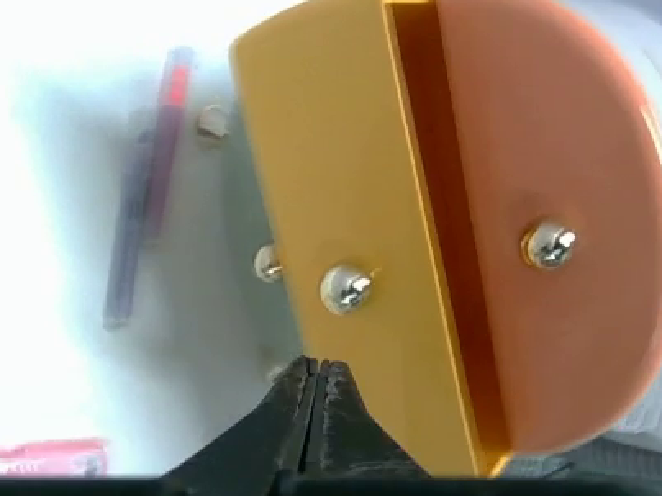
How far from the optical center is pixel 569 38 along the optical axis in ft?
0.802

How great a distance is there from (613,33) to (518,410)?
166mm

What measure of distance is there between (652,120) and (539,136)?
0.133 feet

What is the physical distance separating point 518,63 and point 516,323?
108 mm

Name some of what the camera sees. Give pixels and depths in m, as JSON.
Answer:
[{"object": "orange-rimmed container", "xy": [553, 148], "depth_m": 0.254}]

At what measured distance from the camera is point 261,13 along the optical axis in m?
0.445

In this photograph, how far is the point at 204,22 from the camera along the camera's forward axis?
405 millimetres

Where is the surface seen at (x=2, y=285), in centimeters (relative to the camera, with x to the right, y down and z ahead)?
(-15.1, 1.8, 29.7)

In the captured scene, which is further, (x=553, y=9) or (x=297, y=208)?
(x=297, y=208)

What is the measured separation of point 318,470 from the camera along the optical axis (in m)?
0.081

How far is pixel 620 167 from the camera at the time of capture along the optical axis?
0.796 ft

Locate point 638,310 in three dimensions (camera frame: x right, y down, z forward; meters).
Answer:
(0.122, 0.025, 0.250)

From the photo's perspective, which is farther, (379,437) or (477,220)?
(477,220)

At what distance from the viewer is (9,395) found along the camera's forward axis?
29.4cm

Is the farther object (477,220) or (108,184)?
(108,184)

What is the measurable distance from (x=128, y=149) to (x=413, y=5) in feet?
0.570

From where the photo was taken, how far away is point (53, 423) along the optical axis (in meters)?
0.308

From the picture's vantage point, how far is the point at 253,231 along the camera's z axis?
1.362 feet
